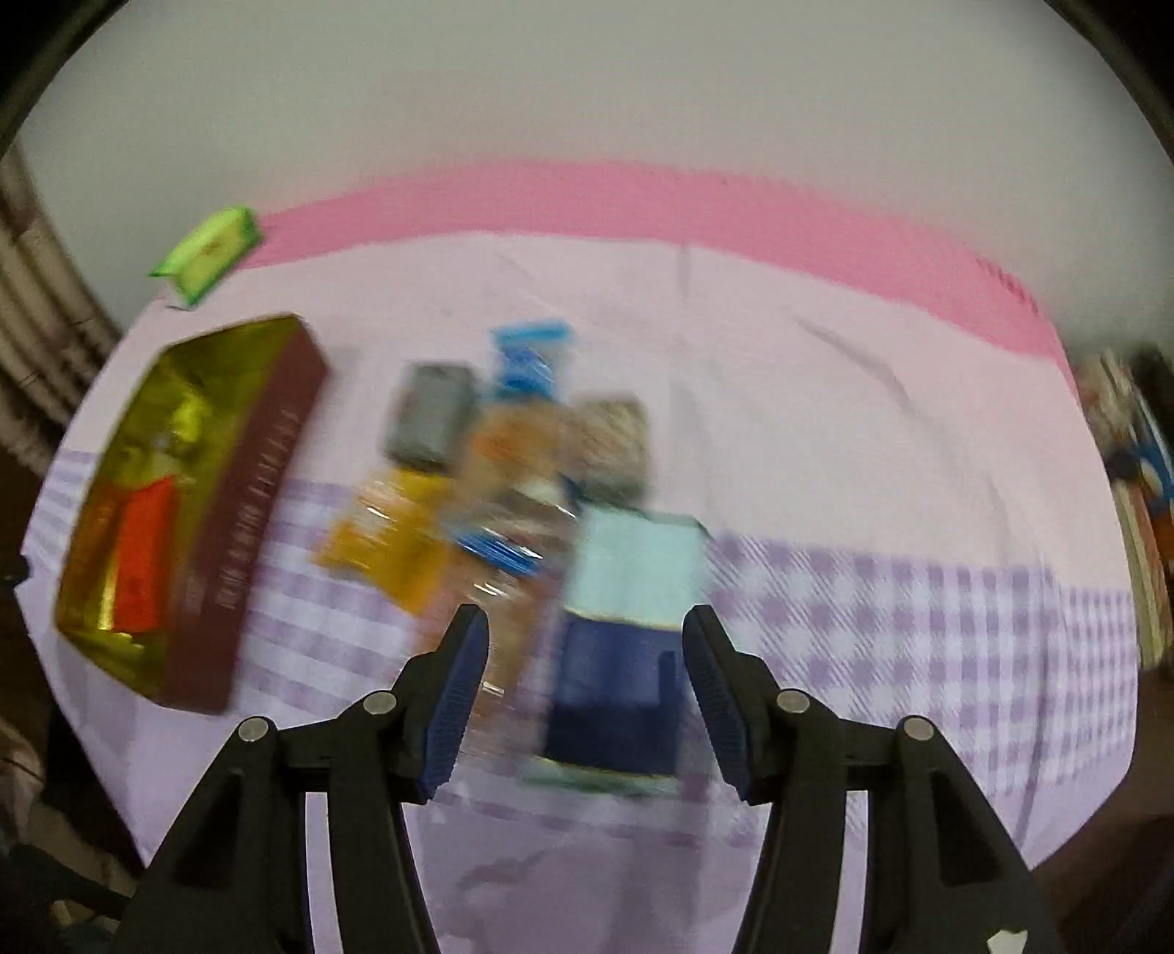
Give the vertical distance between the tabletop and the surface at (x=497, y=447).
35 mm
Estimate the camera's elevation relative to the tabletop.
181 mm
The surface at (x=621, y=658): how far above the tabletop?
16 mm
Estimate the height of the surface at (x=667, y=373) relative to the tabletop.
0 mm
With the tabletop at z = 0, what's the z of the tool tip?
50 mm
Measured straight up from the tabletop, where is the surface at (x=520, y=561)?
22 mm
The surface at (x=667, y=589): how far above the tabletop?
15 mm
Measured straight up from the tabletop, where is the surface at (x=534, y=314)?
0 mm
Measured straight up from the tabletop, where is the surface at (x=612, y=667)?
15 mm
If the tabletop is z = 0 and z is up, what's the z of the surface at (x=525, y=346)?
19 mm
